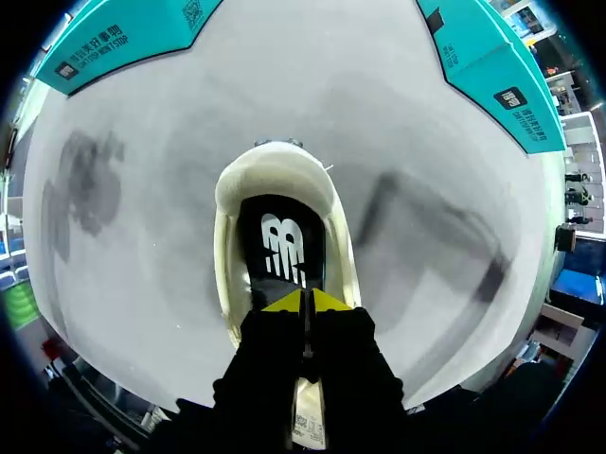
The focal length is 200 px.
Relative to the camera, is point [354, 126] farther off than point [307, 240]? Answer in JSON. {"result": true}
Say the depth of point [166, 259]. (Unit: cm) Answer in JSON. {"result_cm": 16.8}
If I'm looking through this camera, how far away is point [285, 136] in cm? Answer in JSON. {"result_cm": 17.7}
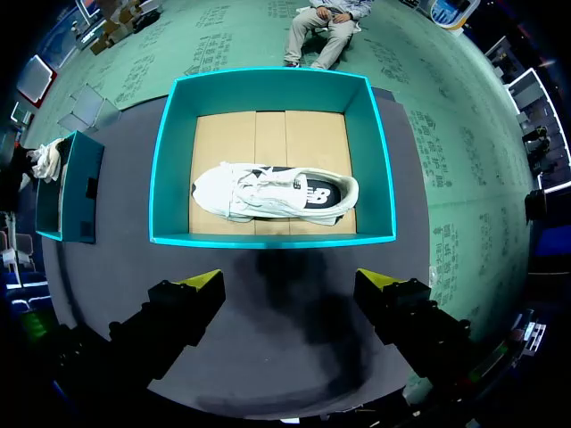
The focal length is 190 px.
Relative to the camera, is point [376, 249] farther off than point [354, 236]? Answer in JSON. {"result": true}
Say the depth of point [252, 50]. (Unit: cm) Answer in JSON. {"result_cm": 132.5}
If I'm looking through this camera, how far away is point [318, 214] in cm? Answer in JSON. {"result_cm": 29.0}
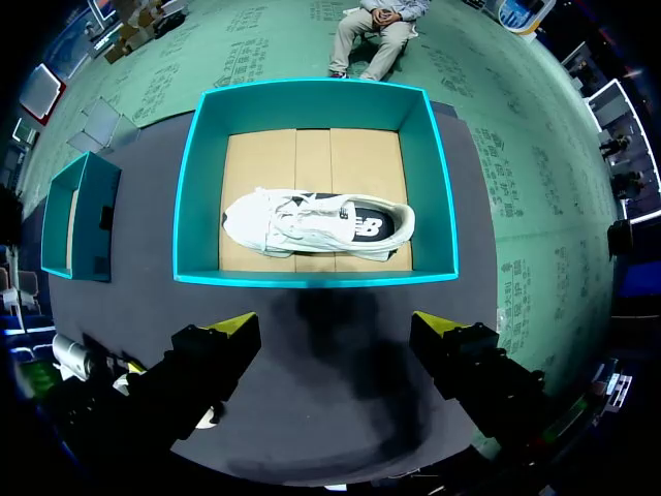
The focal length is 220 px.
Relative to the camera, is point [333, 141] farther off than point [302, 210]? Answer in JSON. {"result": true}
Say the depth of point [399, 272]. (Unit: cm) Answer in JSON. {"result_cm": 33.2}
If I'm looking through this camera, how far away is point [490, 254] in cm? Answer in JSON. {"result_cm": 40.9}
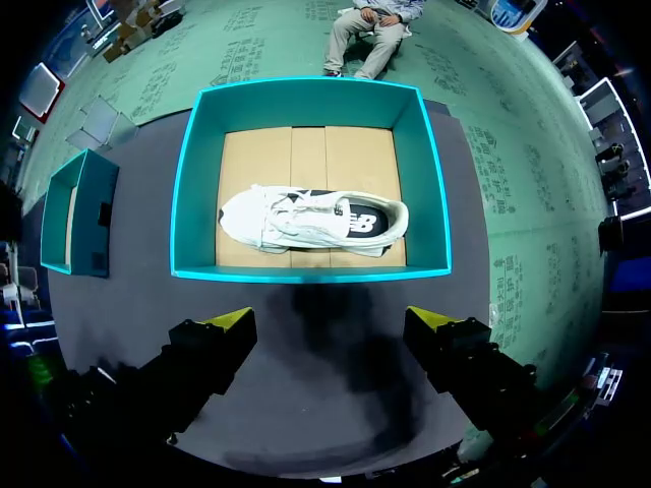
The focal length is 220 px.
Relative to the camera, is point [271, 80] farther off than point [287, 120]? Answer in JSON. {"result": false}
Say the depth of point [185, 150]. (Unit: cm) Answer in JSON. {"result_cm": 24.1}
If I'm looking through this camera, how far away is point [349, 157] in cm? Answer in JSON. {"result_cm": 39.7}
